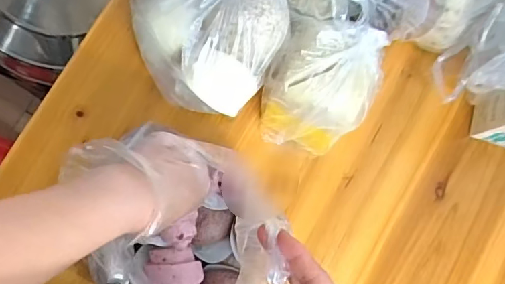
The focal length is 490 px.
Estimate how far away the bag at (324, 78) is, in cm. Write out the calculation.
Edges: (341, 20), (304, 150)
Actual size ≈ 16.1 cm
Size in the image = sqrt((341 - 304)^2 + (150 - 20)^2) = 135 px
Depth = focal length * actual size / size in the image = 490 * 16.1 / 135 = 58.4 cm
